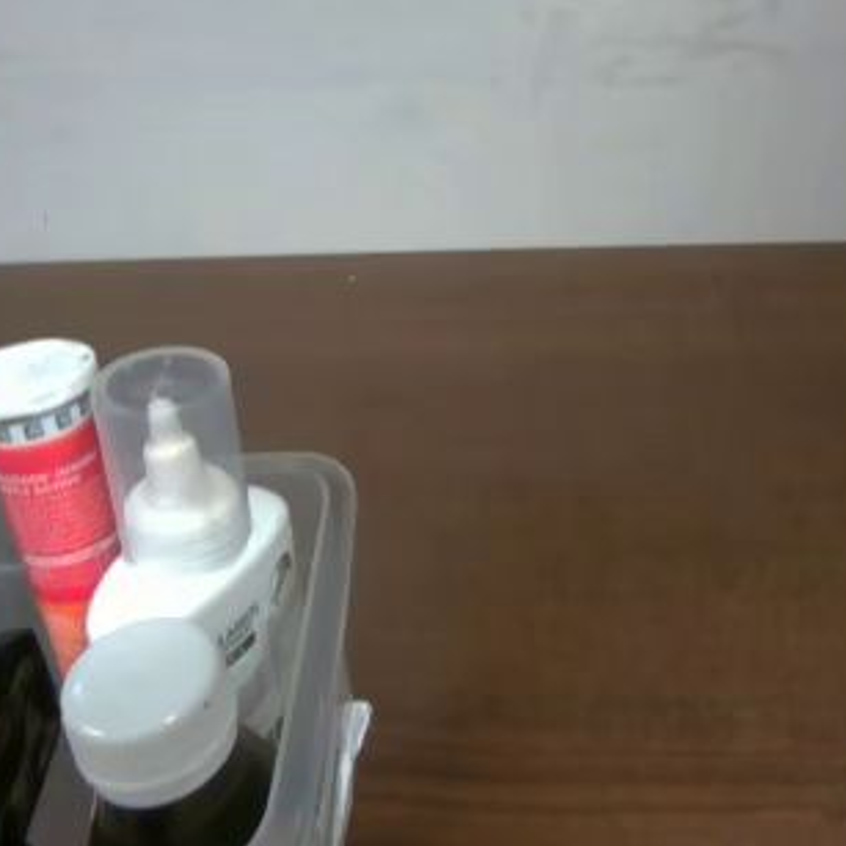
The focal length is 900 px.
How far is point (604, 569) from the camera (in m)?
0.350
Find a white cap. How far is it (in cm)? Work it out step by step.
Pixel: (150, 701)
Opposite edges: (118, 632), (182, 793)
Size in pixels = √((182 - 118)² + (793 - 632)²) = 173 px
Physical size ≈ 3.3 cm
Distance = focal length · physical size / size in pixels = 900 · 3.3 / 173 = 17.2 cm
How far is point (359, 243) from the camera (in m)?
0.630
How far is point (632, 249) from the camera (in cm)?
61.8
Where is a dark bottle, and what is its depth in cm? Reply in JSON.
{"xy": [174, 767], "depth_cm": 16.1}
